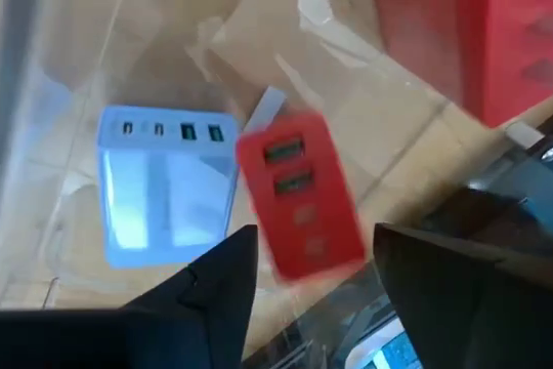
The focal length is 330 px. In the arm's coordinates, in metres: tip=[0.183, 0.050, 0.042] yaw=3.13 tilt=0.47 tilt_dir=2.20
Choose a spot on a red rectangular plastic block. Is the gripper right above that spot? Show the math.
Red rectangular plastic block: pixel (288, 160)
Where the gripper would land: (320, 239)
Gap right in the image ≈ -0.007 m
Gap up in the image ≈ 0.024 m
Image right, in the arm's axes = (cos(yaw), sin(yaw)) = (cos(3.13), sin(3.13)) = (-1.000, 0.012)
Image up, in the arm's axes = (-sin(yaw), cos(yaw)) = (-0.012, -1.000)
Move = gap right × image right + gap up × image up = -0.007 × (-1.000, 0.012) + 0.024 × (-0.012, -1.000) = (0.007, -0.024) m
Target = tip + move = (0.183, 0.050) + (0.007, -0.024) = (0.190, 0.026) m
Distance to move = √(0.007² + (-0.024)²) = 0.025 m
Lined up (within 0.02 m)? 0.025 ≥ 0.02, so no
